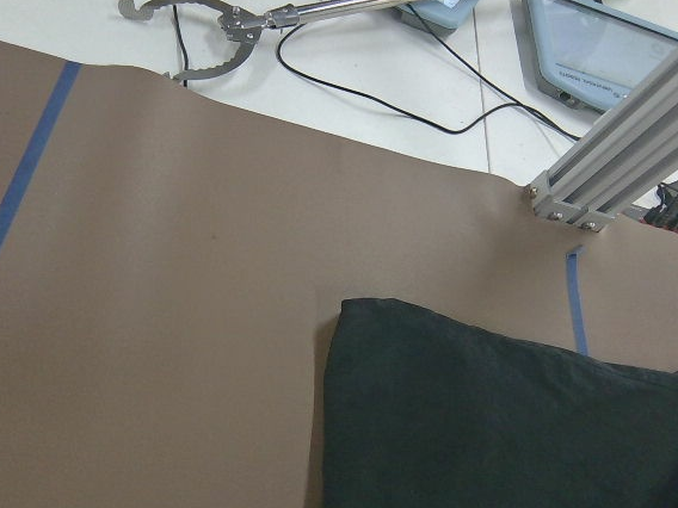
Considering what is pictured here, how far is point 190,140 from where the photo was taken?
389 mm

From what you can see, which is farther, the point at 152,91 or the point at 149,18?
the point at 149,18

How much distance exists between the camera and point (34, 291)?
0.30m

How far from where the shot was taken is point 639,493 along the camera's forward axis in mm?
365

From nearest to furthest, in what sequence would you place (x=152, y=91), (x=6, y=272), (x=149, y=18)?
(x=6, y=272) < (x=152, y=91) < (x=149, y=18)

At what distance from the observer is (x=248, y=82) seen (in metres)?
0.58

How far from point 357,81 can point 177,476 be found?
19.01 inches

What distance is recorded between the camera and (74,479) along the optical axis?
0.873 ft

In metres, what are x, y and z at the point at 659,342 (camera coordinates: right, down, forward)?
(0.254, 0.071, 0.444)

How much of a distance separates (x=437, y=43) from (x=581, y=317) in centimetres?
43.4

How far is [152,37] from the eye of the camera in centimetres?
56.9

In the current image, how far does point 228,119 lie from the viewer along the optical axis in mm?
409

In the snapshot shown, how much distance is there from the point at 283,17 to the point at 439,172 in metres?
0.27

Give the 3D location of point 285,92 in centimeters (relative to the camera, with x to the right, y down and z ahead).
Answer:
(-5.7, -17.2, 59.2)

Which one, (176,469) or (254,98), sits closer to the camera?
(176,469)

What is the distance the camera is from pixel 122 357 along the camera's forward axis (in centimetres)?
30.2

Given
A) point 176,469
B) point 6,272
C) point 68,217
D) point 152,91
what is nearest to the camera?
point 176,469

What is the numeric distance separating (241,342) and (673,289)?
0.38 m

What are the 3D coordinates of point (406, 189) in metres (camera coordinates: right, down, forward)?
(0.052, -0.051, 0.435)

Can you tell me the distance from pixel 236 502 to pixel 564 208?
0.33 metres

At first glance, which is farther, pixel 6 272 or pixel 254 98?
pixel 254 98

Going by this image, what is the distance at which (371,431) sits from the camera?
0.33 metres

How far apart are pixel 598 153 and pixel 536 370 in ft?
0.53
